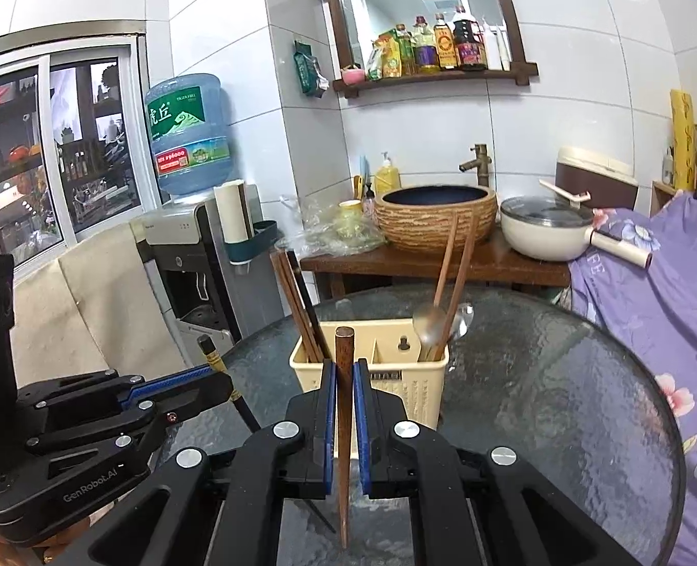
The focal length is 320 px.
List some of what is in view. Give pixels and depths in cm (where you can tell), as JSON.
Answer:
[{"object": "round glass table", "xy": [574, 381]}, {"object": "brown wooden chopstick", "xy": [343, 417]}, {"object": "cream utensil caddy", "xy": [415, 392], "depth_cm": 27.0}]

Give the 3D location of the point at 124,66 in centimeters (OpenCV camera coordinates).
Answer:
(-83.6, -82.2, 74.6)

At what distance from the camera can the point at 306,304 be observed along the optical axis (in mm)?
314

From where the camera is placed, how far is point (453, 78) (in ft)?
2.937

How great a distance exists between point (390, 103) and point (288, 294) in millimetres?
1068

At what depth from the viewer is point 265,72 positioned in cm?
79.6

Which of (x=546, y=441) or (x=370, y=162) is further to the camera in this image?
(x=370, y=162)

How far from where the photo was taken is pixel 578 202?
67.0 cm

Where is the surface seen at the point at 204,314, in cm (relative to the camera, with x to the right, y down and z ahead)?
(-51.2, 11.3, 104.2)

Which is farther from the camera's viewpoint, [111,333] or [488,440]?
[111,333]

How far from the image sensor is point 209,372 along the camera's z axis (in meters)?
0.146

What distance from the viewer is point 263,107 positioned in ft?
2.812

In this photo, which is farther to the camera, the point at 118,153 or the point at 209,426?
the point at 118,153

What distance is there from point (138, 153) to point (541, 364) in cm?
133.1

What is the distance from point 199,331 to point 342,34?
4.168 feet

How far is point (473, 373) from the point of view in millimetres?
436

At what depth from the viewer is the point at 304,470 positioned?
0.217 feet

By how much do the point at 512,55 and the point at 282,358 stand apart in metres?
1.173
